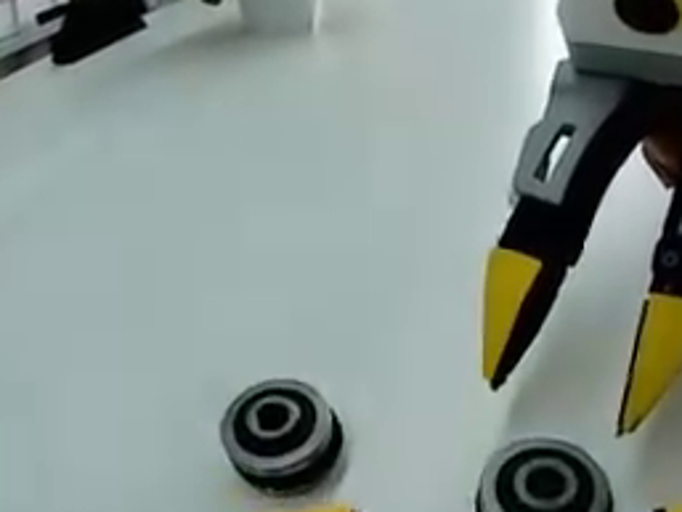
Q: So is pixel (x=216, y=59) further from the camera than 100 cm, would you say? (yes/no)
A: No
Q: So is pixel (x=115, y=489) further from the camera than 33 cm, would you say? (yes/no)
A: No
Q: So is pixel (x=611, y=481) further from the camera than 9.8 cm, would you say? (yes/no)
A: Yes
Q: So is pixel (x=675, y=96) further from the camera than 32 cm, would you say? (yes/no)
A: No
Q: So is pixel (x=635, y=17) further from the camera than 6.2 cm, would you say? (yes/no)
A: Yes
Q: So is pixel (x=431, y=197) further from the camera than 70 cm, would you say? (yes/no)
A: No
